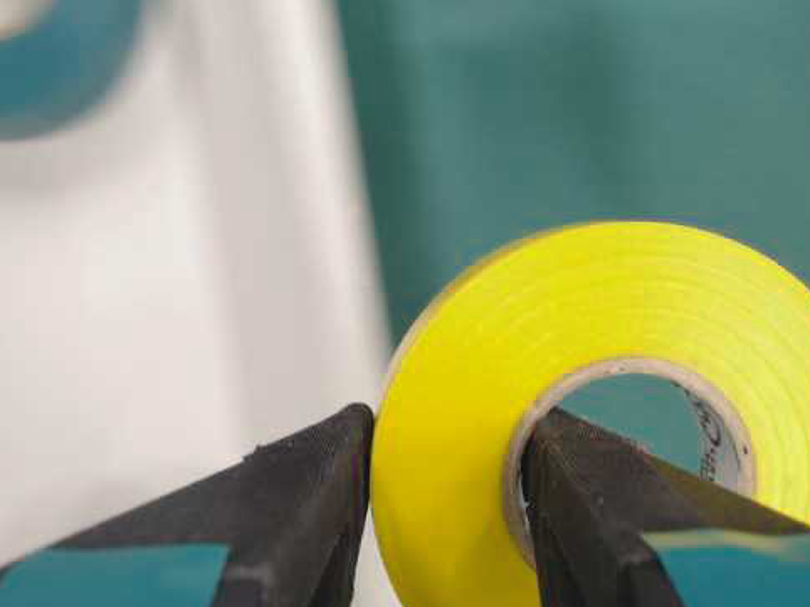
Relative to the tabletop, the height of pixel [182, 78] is 0 inches.
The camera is 10 inches above the tabletop.
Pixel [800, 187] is 0 inches above the tabletop.
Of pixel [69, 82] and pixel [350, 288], pixel [69, 82] is lower.
